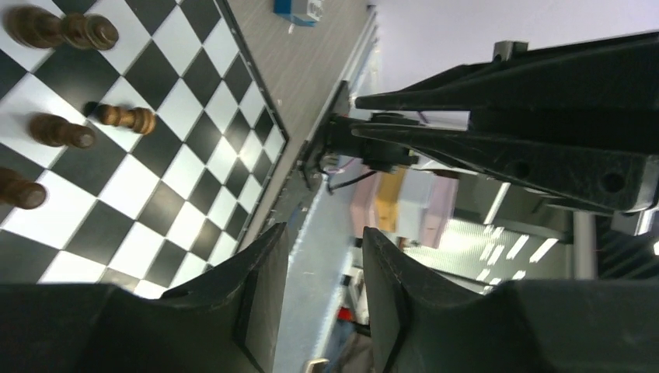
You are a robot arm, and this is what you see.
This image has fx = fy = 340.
**What are the components, in cm, of the vector that starts at the fingertips and ends at the dark pawn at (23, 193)? Use camera axes x right, y down, z forward.**
-11.9, -1.6, -1.6

**Work out the vector from the gripper's fingertips to the dark brown wooden chessman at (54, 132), giving x, y, z in cm along the camera axes x right, y down, z forward.**
-12.1, -4.3, 0.1

